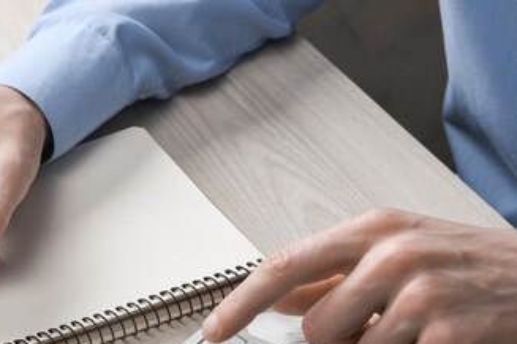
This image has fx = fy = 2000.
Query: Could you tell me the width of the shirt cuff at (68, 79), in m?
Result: approx. 0.081 meters
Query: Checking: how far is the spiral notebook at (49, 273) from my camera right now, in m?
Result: approx. 1.052 meters
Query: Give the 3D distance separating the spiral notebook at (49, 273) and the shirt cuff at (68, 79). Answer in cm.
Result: approx. 15.4 centimeters
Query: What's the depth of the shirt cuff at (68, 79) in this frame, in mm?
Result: approx. 1154 millimeters
